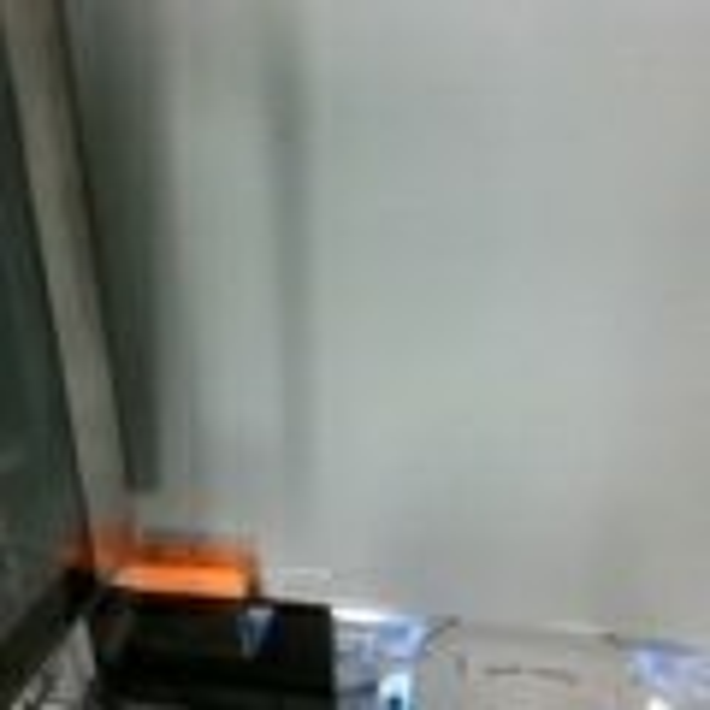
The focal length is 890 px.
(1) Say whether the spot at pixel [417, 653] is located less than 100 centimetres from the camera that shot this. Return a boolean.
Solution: true
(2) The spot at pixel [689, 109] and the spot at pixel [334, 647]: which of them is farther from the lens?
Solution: the spot at pixel [334, 647]
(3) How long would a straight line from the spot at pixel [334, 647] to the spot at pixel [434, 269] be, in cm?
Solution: 34.1 centimetres
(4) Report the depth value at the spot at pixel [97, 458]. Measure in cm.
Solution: 37.5 centimetres
